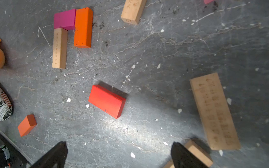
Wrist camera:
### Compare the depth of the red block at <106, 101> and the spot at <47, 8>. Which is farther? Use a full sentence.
Comparing the red block at <106, 101> with the spot at <47, 8>, the object at greater depth is the spot at <47, 8>.

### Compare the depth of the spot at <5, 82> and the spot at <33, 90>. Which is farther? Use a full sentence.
Comparing the spot at <5, 82> with the spot at <33, 90>, the object at greater depth is the spot at <5, 82>.

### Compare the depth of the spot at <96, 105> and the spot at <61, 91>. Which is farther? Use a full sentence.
Comparing the spot at <96, 105> with the spot at <61, 91>, the object at greater depth is the spot at <61, 91>.

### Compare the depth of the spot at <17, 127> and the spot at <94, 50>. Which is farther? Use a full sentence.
Comparing the spot at <17, 127> with the spot at <94, 50>, the object at greater depth is the spot at <17, 127>.

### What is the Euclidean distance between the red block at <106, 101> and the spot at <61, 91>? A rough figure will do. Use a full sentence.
The Euclidean distance from the red block at <106, 101> to the spot at <61, 91> measures 13 cm.

